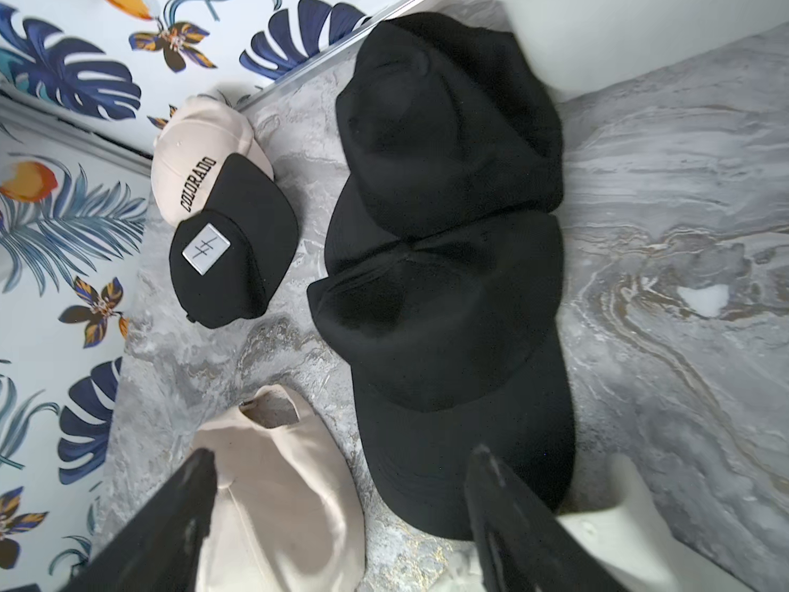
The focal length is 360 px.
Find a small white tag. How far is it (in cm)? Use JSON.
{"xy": [208, 244], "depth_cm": 44.4}
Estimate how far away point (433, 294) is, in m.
0.24
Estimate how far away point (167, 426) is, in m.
0.54
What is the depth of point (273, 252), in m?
0.44
